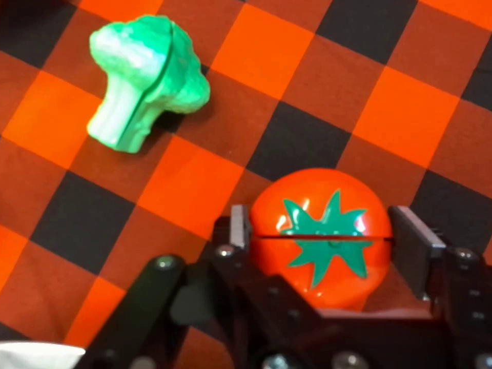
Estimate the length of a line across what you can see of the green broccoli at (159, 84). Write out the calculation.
Physical size ≈ 4.4 cm
Edges: (107, 83), (209, 86)
Size in pixels = √((209 - 107)² + (86 - 83)²) = 102 px
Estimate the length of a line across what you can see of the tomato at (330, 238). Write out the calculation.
Physical size ≈ 5.9 cm
Edges: (262, 192), (384, 276)
Size in pixels = √((384 - 262)² + (276 - 192)²) = 148 px
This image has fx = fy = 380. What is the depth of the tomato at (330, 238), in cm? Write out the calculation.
Distance from the camera = focal length × physical size / size in pixels = 380 × 5.9 / 148 = 15.1 cm
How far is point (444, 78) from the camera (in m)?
0.196
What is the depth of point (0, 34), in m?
0.208
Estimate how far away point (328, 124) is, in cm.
19.5
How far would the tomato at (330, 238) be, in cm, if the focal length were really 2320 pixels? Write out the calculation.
Distance from the camera = focal length × physical size / size in pixels = 2320 × 5.9 / 148 = 92.5 cm
